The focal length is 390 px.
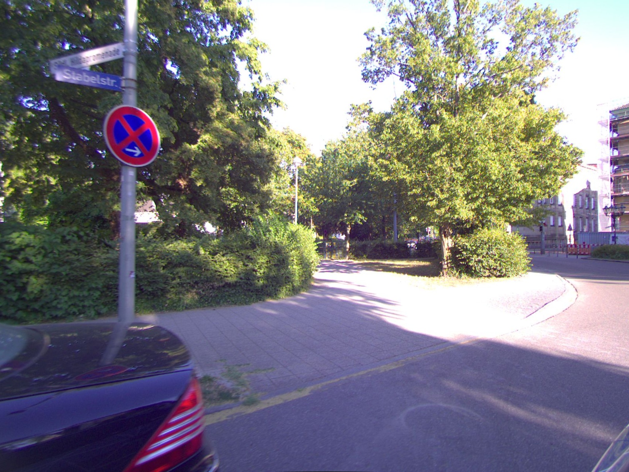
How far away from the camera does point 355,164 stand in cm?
2427

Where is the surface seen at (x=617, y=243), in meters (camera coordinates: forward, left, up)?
(28.96, -23.07, -0.57)

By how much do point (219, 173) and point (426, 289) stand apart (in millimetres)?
7016

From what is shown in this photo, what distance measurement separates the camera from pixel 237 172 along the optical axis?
1275 cm

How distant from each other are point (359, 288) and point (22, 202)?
11340 mm

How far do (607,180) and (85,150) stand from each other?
4937 cm

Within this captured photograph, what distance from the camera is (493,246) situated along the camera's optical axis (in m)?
13.2

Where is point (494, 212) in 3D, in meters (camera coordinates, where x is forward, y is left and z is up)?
(12.33, -5.79, 0.74)

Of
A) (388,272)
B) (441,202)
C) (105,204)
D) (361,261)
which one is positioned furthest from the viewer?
(361,261)

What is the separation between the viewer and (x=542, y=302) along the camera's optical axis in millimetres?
8573

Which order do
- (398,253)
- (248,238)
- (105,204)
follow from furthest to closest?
(398,253) → (248,238) → (105,204)

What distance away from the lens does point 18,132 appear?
29.2 ft

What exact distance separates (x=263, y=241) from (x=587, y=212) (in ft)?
278

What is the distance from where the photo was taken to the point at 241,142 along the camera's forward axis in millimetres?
10062

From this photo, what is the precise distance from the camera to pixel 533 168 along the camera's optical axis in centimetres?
1252

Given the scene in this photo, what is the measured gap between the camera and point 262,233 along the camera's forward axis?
1003cm

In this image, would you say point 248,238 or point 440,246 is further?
point 440,246

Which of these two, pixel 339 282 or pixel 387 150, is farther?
pixel 387 150

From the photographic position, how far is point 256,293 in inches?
379

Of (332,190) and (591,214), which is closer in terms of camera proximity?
(332,190)

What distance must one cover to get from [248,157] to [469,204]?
22.8 feet

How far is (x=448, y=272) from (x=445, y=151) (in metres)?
4.69

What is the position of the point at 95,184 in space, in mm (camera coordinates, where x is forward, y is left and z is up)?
(10535, 5792, 1321)
